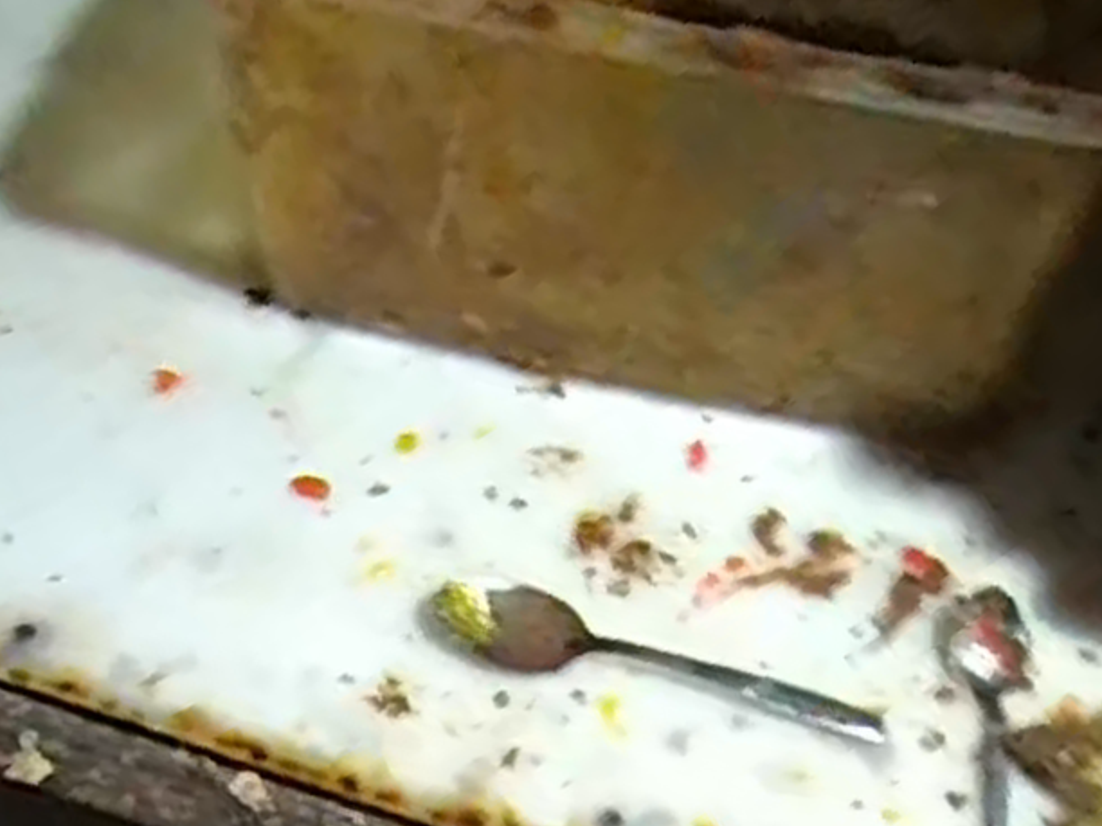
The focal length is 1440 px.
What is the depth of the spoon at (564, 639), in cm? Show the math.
Opposite edges: (428, 624), (880, 716)
Real span across the line of sight ≈ 17.2 cm
Span in the image = √((880 - 428)² + (716 - 624)²) = 461 px
Distance from the camera = focal length · real span / span in the image = 1440 · 17.2 / 461 = 53.7 cm
